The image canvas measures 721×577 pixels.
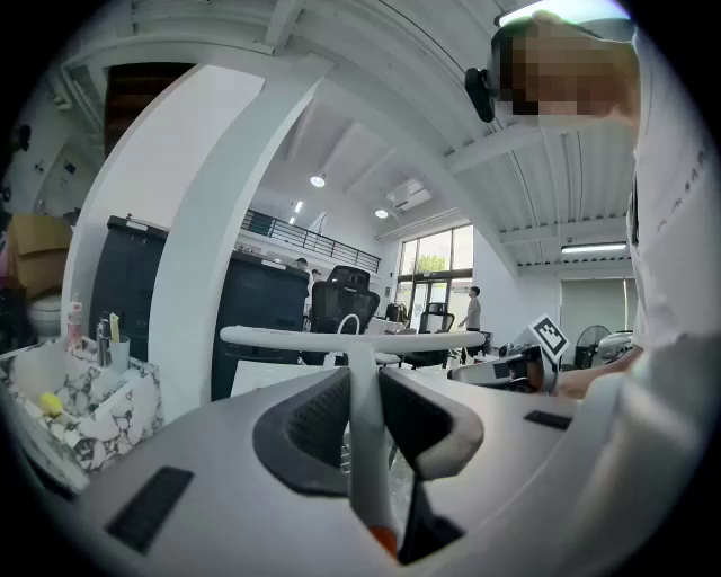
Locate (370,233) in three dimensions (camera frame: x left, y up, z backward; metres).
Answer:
(-0.378, 2.226, -7.052)

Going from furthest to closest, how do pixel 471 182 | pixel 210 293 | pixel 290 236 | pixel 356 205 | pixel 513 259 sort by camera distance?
pixel 356 205 → pixel 290 236 → pixel 513 259 → pixel 471 182 → pixel 210 293

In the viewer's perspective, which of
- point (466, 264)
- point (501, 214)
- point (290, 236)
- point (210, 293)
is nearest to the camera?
point (210, 293)

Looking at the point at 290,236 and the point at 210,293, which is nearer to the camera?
the point at 210,293

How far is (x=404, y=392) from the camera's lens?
7.6cm

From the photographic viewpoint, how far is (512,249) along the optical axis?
8.724 ft

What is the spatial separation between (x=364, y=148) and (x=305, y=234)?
3.467 m

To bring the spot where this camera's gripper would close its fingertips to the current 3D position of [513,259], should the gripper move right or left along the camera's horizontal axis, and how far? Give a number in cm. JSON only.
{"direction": "right", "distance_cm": 330.3}

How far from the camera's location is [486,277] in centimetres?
402.3

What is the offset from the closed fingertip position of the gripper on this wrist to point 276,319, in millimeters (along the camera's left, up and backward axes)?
(480, -135, -772)

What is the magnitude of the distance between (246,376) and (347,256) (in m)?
6.219

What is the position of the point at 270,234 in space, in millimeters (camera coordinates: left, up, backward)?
(3092, 1749, -5295)

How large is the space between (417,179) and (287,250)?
189.33 inches

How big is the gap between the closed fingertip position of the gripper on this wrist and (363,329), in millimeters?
1226

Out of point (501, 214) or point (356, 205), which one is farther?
point (356, 205)

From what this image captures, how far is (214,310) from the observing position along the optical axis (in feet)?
1.948

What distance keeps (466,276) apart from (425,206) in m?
2.856

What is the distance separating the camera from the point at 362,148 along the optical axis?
4.022 meters

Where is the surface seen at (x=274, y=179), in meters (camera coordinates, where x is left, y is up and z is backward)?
(3.041, 3.725, -5.001)

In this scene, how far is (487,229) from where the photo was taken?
2.136 metres

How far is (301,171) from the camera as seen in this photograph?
5333mm

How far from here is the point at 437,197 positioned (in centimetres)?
515.0

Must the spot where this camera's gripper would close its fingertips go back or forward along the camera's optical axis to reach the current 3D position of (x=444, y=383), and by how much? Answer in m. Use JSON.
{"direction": "back", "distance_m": 0.036}

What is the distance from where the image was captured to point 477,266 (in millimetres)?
4287

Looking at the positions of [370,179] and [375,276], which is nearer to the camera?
[370,179]

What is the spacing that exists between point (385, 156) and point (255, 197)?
4.382 m

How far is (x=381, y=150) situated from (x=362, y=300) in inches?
188.00
